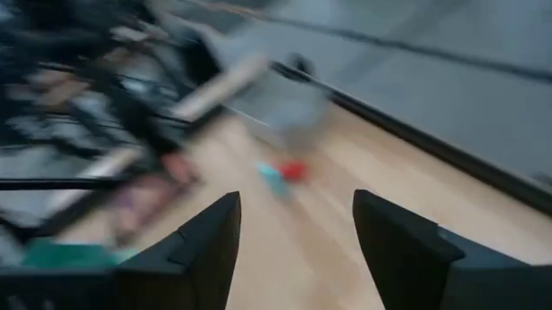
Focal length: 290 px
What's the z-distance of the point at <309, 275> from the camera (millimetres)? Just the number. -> 384
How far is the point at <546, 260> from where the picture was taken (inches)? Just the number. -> 11.8
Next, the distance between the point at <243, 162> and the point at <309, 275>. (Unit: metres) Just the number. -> 0.279
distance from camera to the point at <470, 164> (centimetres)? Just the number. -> 39.3
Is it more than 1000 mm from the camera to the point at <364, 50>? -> yes
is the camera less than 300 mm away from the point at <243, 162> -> no
